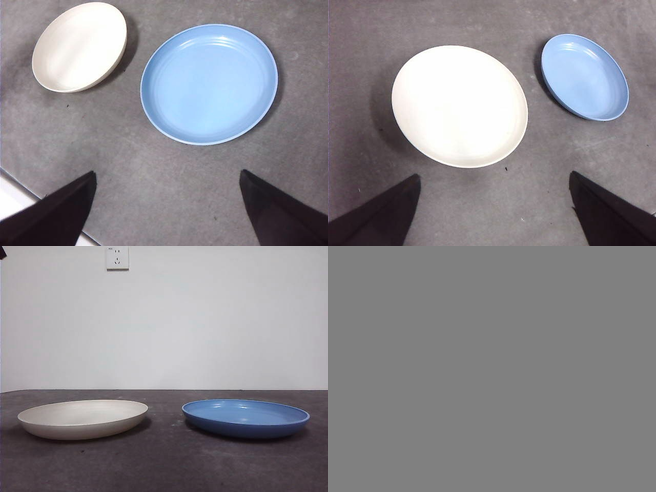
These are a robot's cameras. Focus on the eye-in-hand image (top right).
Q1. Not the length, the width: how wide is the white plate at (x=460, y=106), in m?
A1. Roughly 0.202 metres.

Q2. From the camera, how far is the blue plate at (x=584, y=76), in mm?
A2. Roughly 489 millimetres.

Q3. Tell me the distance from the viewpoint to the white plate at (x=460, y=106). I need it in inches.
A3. Roughly 14.4 inches.

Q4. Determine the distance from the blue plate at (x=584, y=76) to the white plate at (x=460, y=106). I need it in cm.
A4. Roughly 28.1 centimetres.

